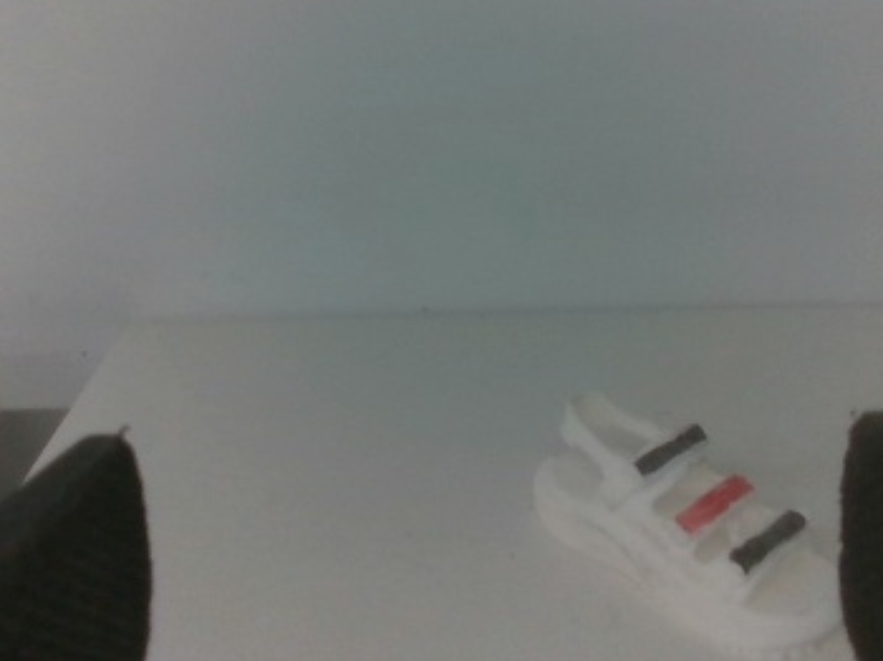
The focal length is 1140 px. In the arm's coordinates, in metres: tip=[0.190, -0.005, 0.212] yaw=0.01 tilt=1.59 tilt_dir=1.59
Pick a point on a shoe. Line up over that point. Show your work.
Shoe: pixel (690, 553)
Where the gripper would land: below the image
Gap right in the image: about 0.074 m
Gap up in the image: about 0.227 m
Image right, in the arm's axes = (cos(yaw), sin(yaw)) = (cos(0.01), sin(0.01)) = (1.000, 0.010)
Image up, in the arm's axes = (-sin(yaw), cos(yaw)) = (-0.010, 1.000)
Move = gap right * image right + gap up * image up = 0.074 * (1.000, 0.010) + 0.227 * (-0.010, 1.000) = (0.072, 0.228) m
New position = tip + move = (0.190, -0.005) + (0.072, 0.228) = (0.262, 0.223) m
Distance to move = sqrt(0.072^2 + 0.228^2) = 0.239 m
Lined up already (within 0.02 m)? 0.239 >= 0.02, so no
